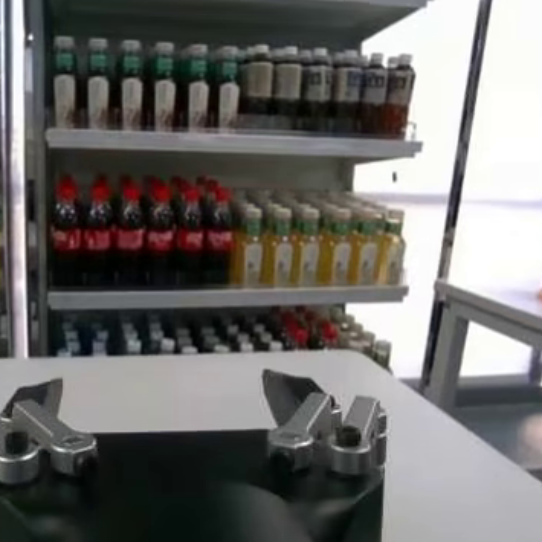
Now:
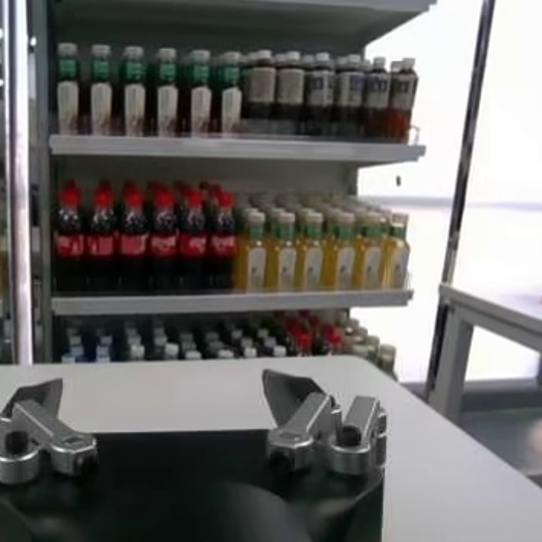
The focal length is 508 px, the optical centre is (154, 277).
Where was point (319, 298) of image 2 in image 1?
[315, 294]
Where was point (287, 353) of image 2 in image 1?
[283, 348]
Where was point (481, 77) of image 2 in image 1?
[478, 74]
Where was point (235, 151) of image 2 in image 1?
[232, 146]
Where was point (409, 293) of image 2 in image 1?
[405, 289]
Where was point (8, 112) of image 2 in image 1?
[4, 106]
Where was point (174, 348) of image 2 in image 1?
[170, 343]
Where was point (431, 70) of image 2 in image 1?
[427, 68]
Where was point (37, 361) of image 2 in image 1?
[32, 355]
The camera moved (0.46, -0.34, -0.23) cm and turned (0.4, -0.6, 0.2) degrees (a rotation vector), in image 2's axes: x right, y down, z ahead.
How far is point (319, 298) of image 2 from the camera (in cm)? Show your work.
Match in image 1: (315, 294)
Lens distortion: small
With the camera's turn undone = (315, 294) rotated by (-0.4, 0.6, -0.2) degrees = (321, 297)
Shift in x = 321 − 319 = 2 px, too small to triangulate
Depth ≈ 121.2 cm
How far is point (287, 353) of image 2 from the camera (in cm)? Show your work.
Match in image 1: (283, 348)
Lens distortion: small
With the camera's turn undone = (283, 348) rotated by (-0.4, 0.6, -0.2) degrees = (289, 351)
Shift in x = 289 − 287 = 2 px, too small to triangulate
Depth ≈ 126.2 cm
